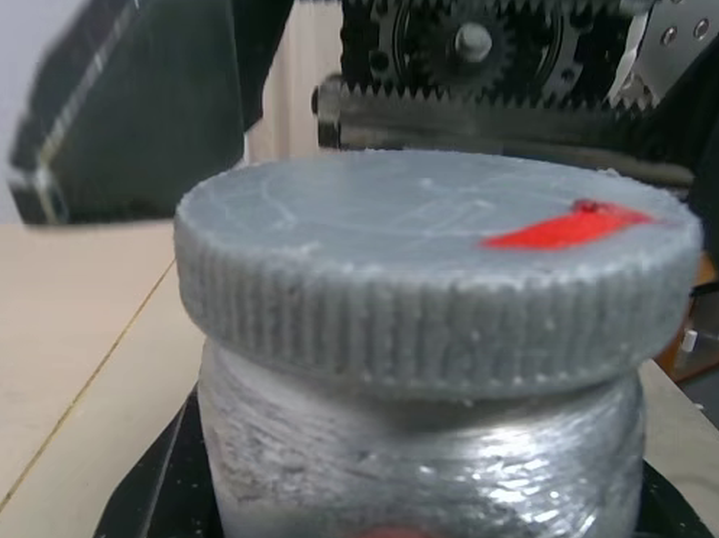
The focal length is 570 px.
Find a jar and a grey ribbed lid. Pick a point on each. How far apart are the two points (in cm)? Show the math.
Jar: at (454, 420), depth ≈ 5.1 cm
Grey ribbed lid: at (294, 288), depth ≈ 4.9 cm
Offset across the image ≈ 1.8 cm
Depth offset = 5.1 − 4.9 = 0.2 cm
Distance = √(offset across the image² + depth offset²) = √(1.8² + 0.2²) = 1.8 cm
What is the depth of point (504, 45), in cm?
9.6
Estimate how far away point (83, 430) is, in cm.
30.9
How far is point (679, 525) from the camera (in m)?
0.06
